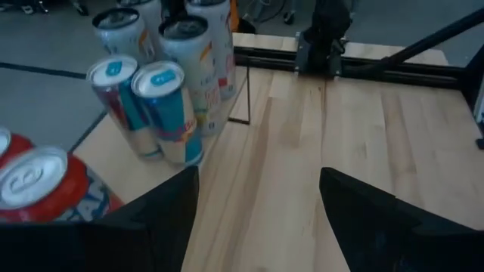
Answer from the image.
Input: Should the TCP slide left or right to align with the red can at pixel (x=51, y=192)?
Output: That's left.
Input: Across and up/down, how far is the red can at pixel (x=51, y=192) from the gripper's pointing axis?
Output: Go 15.3 centimetres to the left and 4.4 centimetres down.
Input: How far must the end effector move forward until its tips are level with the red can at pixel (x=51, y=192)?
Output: Still 5.8 centimetres.
